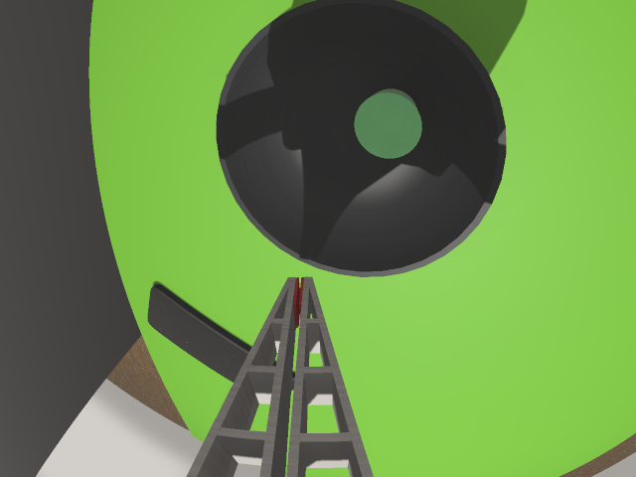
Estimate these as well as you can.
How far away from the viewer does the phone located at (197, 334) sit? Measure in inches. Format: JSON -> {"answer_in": 9.7}
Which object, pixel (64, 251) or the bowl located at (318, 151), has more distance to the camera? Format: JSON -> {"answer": "pixel (64, 251)"}
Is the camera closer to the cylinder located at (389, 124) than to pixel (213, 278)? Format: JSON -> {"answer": true}
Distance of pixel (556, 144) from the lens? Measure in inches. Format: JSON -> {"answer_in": 4.0}
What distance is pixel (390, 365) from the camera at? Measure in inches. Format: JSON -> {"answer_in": 8.2}
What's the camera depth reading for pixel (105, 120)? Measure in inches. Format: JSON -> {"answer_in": 6.4}
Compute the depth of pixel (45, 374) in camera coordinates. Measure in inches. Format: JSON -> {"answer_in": 15.8}
